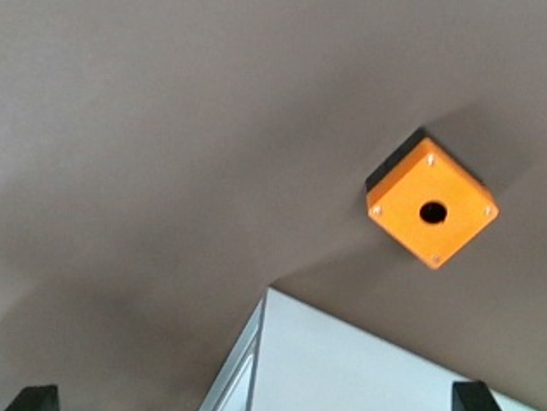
The camera sees pixel (307, 116) at a depth of 562 mm.
Depth-wise, of pixel (272, 265) and pixel (487, 210), the nearer is pixel (487, 210).
From where the picture was taken, pixel (277, 136) is about 573 mm away.
The camera sees pixel (310, 124) at a depth of 565 mm.
The distance between the lens and pixel (489, 73) is 531 mm.
Pixel (248, 410) sits 473 mm from the camera.
